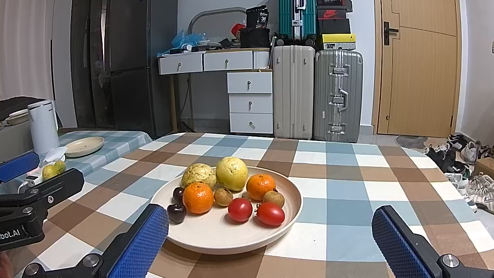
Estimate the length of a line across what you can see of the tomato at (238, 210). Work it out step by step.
Real span ~ 3.2 cm
Endpoints: (233, 220), (246, 199)
Apparent span = sqrt((246 - 233)**2 + (220 - 199)**2) = 25 px
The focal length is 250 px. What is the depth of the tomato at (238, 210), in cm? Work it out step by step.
Distance from the camera = focal length * real span / apparent span = 250 * 3.2 / 25 = 32.0 cm
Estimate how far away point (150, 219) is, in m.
0.088
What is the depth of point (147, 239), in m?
0.083
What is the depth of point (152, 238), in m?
0.087
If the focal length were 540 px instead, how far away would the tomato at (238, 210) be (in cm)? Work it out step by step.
Distance from the camera = focal length * real span / apparent span = 540 * 3.2 / 25 = 69.1 cm
